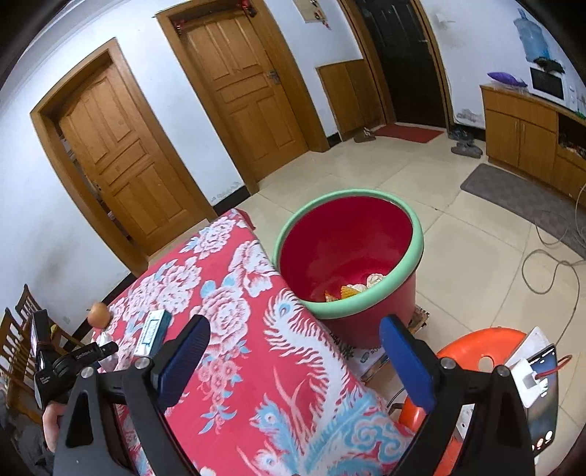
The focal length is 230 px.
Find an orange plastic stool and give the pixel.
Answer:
(487, 348)

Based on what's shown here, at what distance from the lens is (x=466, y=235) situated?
2.671 feet

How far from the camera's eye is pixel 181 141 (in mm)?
1458

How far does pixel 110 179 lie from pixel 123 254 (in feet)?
2.368

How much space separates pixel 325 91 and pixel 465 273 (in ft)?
6.777

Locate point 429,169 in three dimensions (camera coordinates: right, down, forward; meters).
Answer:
(0.949, -0.596, 1.283)

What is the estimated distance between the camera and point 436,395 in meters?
0.053

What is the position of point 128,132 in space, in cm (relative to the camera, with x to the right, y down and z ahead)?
(-143.2, -105.6, 133.5)

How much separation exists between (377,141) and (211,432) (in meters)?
2.368

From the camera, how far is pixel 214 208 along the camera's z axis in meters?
1.873

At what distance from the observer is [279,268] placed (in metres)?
0.370

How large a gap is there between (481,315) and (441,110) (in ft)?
7.048

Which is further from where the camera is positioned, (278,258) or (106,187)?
(106,187)

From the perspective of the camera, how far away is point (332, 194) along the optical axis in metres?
0.407

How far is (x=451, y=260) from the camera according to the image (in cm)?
77.7

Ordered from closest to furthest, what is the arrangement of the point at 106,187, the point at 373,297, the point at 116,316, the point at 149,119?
the point at 373,297 → the point at 116,316 → the point at 149,119 → the point at 106,187

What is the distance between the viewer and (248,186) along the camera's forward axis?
1933mm

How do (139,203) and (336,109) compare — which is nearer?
(139,203)
